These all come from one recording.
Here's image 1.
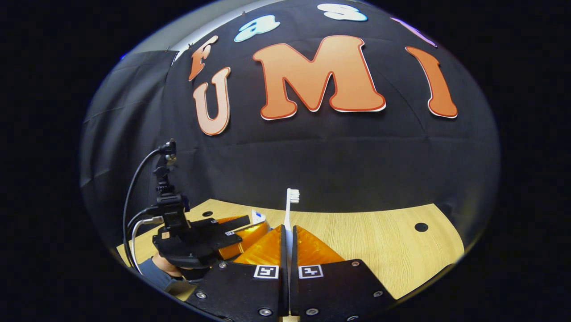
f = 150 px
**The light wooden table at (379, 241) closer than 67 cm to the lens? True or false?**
True

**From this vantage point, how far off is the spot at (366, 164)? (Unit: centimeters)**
36.4

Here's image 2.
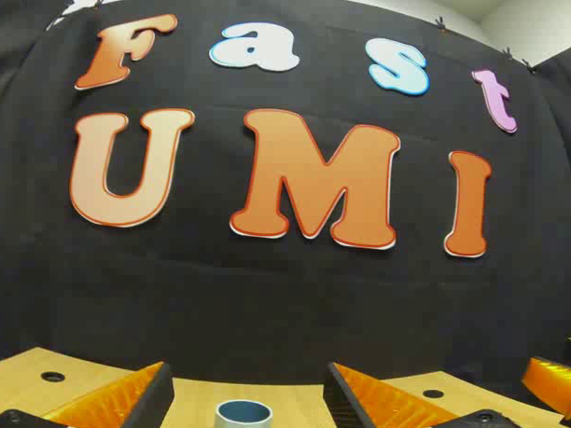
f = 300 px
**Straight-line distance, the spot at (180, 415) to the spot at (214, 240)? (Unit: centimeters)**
40.9

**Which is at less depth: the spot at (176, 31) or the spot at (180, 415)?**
spot at (180, 415)

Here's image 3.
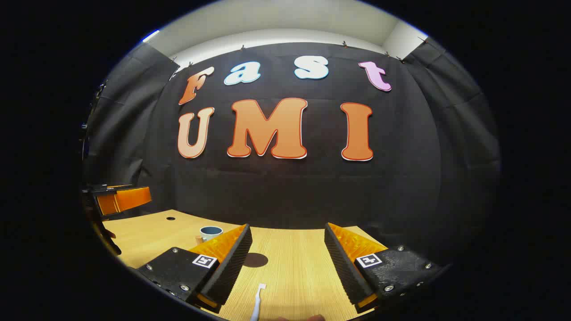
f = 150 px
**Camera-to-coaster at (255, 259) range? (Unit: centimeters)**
34.1

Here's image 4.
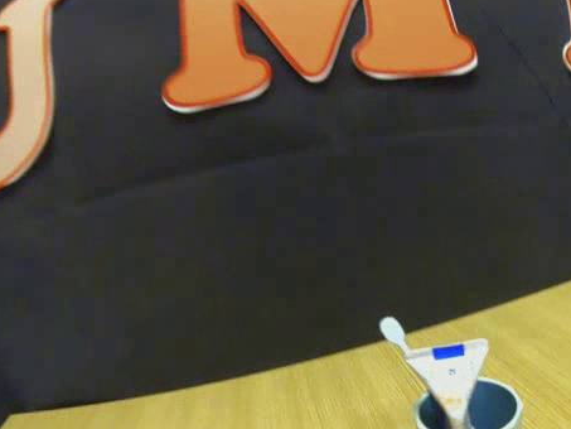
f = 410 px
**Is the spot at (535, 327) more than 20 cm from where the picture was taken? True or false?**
True

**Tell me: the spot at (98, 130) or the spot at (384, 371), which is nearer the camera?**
spot at (98, 130)

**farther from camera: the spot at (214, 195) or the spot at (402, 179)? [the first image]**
spot at (214, 195)

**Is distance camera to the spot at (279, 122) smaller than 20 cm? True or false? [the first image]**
False

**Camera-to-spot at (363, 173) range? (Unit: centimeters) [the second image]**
67.1

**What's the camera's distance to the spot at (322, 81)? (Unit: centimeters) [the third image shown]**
56.5

